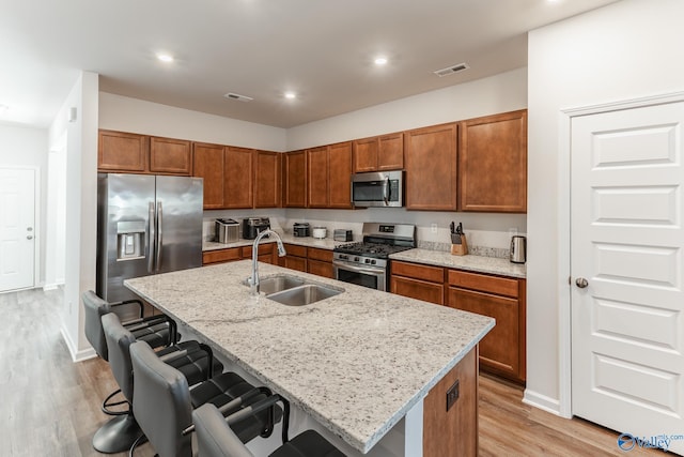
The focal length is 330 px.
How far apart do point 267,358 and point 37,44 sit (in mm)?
3233

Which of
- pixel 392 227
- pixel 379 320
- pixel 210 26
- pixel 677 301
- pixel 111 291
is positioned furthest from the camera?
pixel 392 227

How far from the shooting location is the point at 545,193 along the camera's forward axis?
2.38 m

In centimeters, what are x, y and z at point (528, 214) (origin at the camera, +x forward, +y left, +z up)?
(249, -142, 11)

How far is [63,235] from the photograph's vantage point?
5.93 meters

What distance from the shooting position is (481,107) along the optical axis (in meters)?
3.39

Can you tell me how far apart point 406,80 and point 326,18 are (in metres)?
1.41

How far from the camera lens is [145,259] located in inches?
137

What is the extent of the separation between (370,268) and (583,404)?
2.03 metres

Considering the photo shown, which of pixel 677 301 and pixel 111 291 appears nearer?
pixel 677 301

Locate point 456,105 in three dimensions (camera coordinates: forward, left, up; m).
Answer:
(3.58, -1.25, 1.34)

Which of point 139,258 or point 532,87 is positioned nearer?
point 532,87

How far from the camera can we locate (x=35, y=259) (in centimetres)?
572

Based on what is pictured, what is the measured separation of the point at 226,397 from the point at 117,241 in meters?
2.53

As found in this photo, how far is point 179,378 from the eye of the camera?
1.18 m

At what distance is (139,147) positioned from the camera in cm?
377

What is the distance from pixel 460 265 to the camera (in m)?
2.96

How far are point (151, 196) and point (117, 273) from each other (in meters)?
0.85

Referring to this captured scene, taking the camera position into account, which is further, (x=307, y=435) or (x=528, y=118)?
(x=528, y=118)

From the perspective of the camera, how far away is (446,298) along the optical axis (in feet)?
10.00

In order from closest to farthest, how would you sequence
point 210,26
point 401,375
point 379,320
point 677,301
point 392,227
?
point 401,375, point 379,320, point 677,301, point 210,26, point 392,227

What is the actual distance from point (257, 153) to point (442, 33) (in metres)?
3.16

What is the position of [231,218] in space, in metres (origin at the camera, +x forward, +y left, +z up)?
(4.96, 1.67, 0.15)
